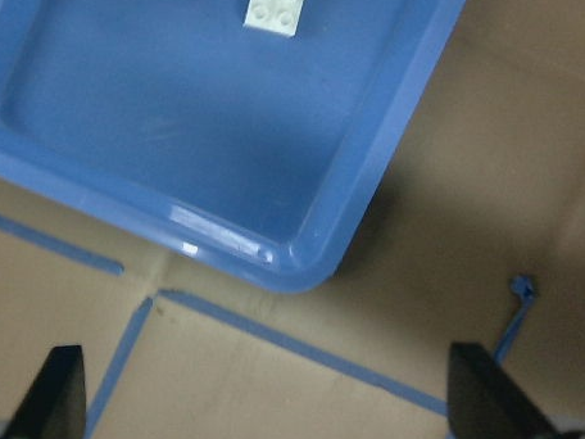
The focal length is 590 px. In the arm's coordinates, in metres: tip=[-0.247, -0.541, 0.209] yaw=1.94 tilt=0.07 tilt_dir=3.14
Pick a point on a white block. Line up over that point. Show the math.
White block: at (275, 5)
Going straight down, the gripper lands at: (235, 205)
Gap right in the image: about 0.026 m
Gap up in the image: about 0.128 m
Image right, in the arm's axes = (cos(yaw), sin(yaw)) = (cos(1.94), sin(1.94)) = (-0.361, 0.933)
Image up, in the arm's axes = (-sin(yaw), cos(yaw)) = (-0.933, -0.361)
Move = gap right * image right + gap up * image up = 0.026 * (-0.361, 0.933) + 0.128 * (-0.933, -0.361) = (-0.129, -0.022) m
Goal = tip + move = (-0.247, -0.541) + (-0.129, -0.022) = (-0.376, -0.563) m
Length of the move = sqrt((-0.129)^2 + (-0.022)^2) = 0.131 m
Lined up before the move (within 0.02 m)? 0.131 >= 0.02, so no
